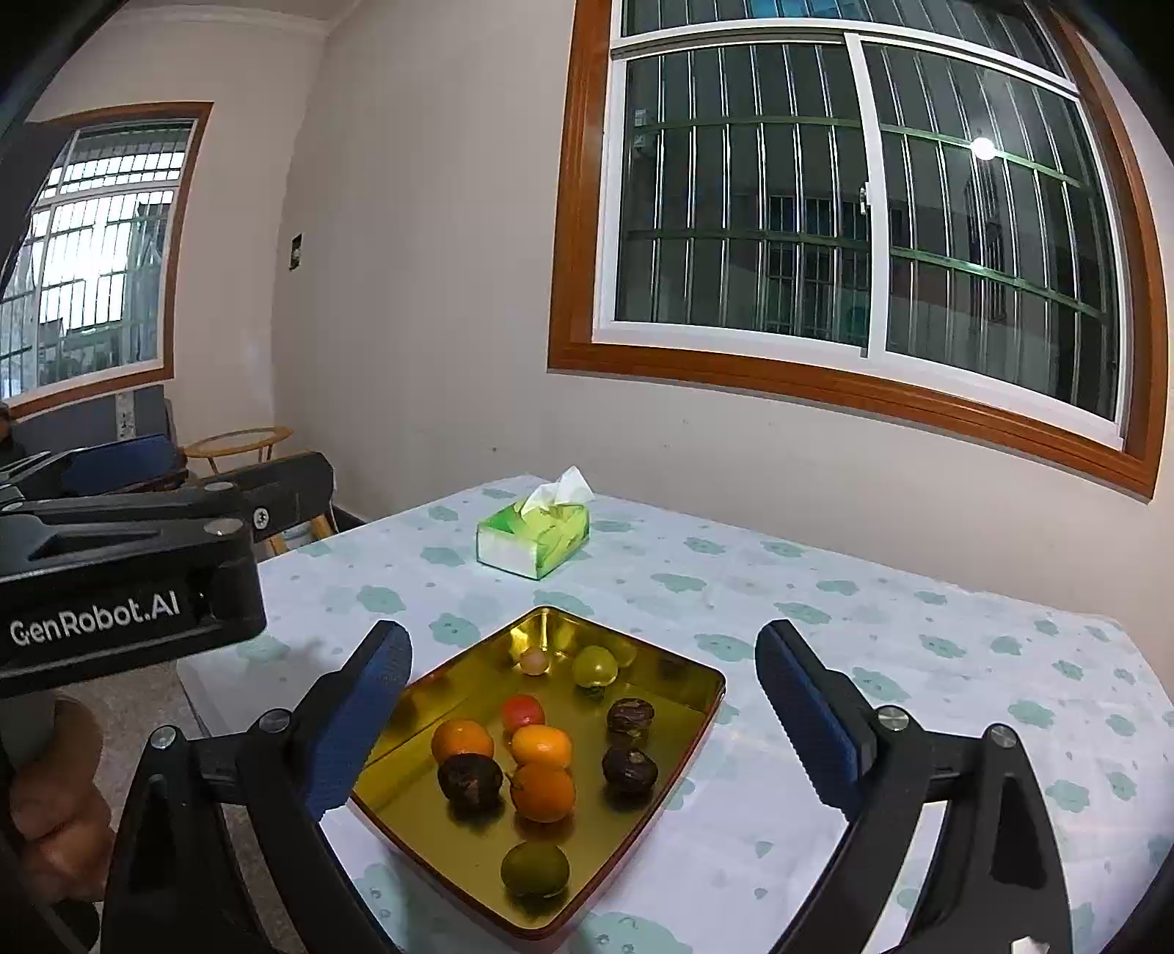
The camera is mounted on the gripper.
Operator: Give the depth of the gold metal tray relative to the camera. A rough figure will do.
Robot: 0.23 m
Operator: If you measured the box @ column 532, row 544 with a tape, what would you get along its longest side? A rough figure will do.
Robot: 0.14 m
Operator: How wide should I open the fingers to get around the box @ column 532, row 544? A rough figure will do.
Robot: 0.08 m
Operator: Next, the distance between the red tomato @ column 523, row 710 and the gold metal tray @ column 397, row 789. A rough figure will do.
Robot: 0.11 m
Operator: How much distance separates the camera from the green fruit @ column 536, row 869? A rough figure will do.
Robot: 0.17 m
